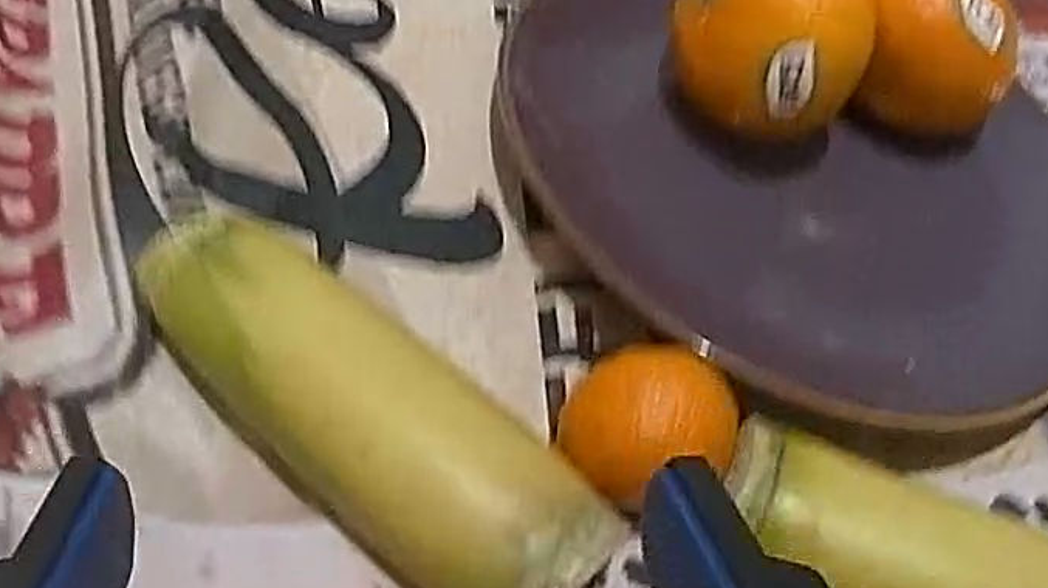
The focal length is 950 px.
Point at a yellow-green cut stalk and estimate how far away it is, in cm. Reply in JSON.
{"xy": [471, 512], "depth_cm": 16.5}
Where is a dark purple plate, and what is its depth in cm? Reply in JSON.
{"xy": [858, 274], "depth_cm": 23.2}
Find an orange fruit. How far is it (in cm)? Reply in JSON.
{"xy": [773, 10], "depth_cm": 22.5}
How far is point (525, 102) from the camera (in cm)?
23.9
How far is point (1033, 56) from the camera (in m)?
0.304
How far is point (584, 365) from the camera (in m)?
0.215
